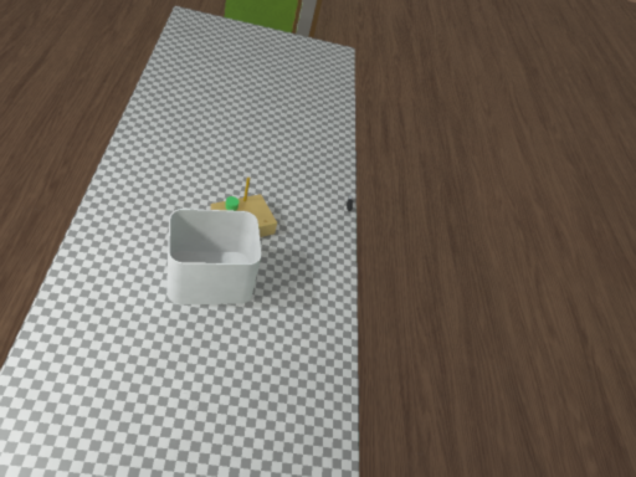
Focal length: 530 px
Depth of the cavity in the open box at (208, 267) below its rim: 122 mm
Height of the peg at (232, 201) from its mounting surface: 17 mm
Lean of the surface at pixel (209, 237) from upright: 0°
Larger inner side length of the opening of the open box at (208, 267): 157 mm
